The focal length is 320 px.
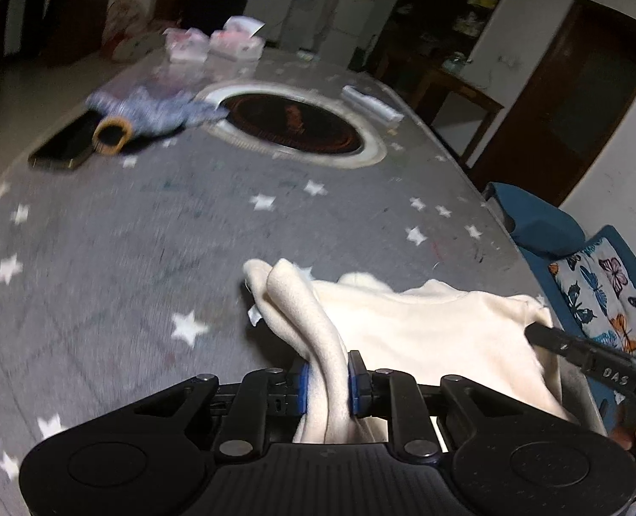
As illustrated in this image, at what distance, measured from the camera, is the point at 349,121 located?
543 millimetres

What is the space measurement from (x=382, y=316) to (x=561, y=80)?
2626 mm

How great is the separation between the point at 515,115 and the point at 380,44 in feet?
9.27

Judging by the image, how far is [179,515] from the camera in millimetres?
37

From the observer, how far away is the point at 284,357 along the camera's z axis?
191 mm

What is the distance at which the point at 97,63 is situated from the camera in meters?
2.20

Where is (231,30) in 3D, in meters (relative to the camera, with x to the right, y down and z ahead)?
(-0.228, -0.595, 0.648)

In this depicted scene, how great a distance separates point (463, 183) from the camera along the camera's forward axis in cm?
53.0

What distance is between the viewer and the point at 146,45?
7.485 ft

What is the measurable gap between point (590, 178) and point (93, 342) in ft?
7.23

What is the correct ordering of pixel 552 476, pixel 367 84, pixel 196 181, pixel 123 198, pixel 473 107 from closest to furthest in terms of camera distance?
1. pixel 552 476
2. pixel 123 198
3. pixel 196 181
4. pixel 367 84
5. pixel 473 107

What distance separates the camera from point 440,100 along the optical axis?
2.73 m

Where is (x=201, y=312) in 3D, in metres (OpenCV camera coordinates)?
(-0.076, 0.034, 0.193)

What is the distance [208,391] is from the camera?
0.271 ft

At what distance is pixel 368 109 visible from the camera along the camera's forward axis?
25.17 inches

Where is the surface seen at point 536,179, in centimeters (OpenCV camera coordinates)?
(158.7, -61.0, 187.2)

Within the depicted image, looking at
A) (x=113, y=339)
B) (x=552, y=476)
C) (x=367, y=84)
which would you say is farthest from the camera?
(x=367, y=84)

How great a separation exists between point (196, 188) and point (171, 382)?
18.2 centimetres

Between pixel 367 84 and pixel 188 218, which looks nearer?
pixel 188 218

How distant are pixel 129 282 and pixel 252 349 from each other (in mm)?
97

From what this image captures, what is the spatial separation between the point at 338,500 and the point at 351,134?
20.53 inches

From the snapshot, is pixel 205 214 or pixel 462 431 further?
pixel 205 214
